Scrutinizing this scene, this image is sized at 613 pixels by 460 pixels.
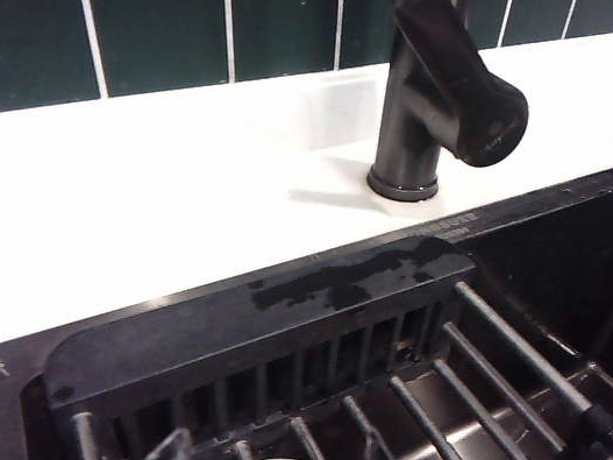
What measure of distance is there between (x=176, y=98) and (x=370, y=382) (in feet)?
0.67

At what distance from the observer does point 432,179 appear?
0.34 metres

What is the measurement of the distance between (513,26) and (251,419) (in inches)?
14.58

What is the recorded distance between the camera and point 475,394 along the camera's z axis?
31.6cm

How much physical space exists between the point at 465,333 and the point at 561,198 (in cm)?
12.2

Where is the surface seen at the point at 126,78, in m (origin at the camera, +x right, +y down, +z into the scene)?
(-0.105, -0.088, 0.315)

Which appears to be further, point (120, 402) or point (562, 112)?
point (562, 112)

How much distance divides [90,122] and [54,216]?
5.8 cm

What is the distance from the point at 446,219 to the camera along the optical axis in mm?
325

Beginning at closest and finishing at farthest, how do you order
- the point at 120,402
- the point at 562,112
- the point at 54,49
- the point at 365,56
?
the point at 120,402 → the point at 54,49 → the point at 365,56 → the point at 562,112

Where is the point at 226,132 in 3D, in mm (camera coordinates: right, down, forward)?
(-52, -63, 346)

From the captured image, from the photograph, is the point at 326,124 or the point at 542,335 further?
the point at 542,335

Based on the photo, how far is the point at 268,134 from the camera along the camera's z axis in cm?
36.1

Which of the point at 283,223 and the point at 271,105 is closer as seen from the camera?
the point at 283,223

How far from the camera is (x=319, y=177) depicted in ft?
1.19

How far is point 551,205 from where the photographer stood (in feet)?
1.12

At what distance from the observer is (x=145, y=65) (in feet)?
1.04

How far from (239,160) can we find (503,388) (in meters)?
0.22

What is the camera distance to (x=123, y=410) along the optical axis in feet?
0.72

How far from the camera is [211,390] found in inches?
9.47

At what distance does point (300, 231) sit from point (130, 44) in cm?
14.3

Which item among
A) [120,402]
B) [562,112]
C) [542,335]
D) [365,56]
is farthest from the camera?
[562,112]

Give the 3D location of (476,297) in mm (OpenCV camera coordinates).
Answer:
(89, 35, 274)
